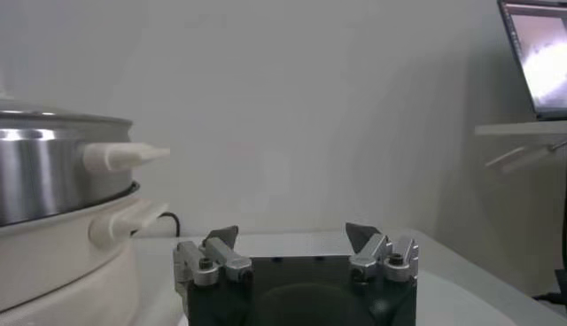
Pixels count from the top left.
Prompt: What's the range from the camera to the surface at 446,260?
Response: 47.4 centimeters

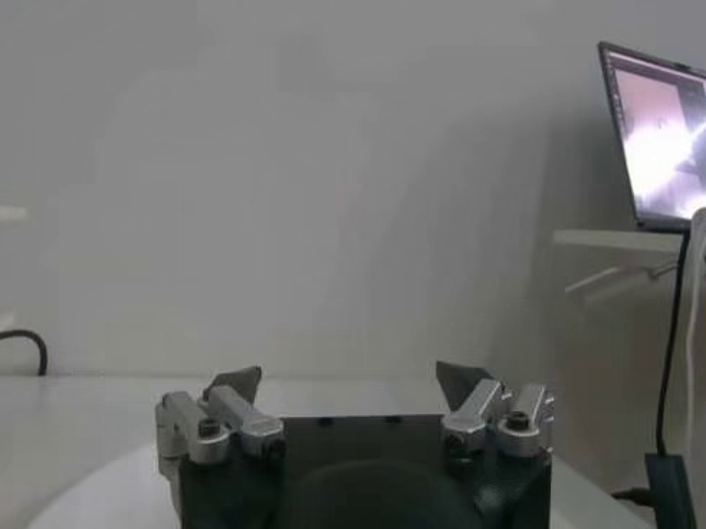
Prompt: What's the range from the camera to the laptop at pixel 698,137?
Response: 63.0 centimeters

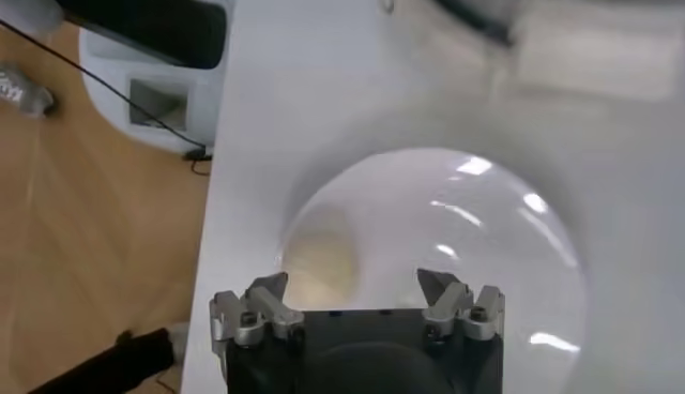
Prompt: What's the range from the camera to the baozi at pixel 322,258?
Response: 37.9 centimeters

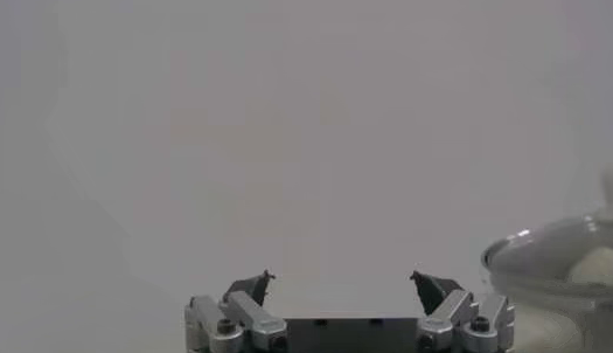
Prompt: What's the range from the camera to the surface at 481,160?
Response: 58.2 centimeters

